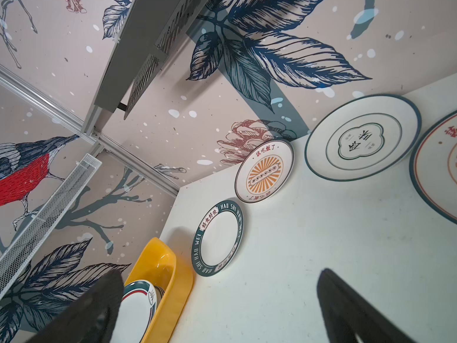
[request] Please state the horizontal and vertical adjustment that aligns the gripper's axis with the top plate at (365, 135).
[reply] It's 262mm right and 27mm down in the gripper's frame.
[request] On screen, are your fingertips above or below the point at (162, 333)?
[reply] In the picture, the fingertips are above the point at (162, 333).
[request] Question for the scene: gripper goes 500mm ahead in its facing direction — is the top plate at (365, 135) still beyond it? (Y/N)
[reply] N
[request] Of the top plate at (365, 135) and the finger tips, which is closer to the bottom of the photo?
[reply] The finger tips are nearer the bottom of the photo than the top plate at (365, 135).
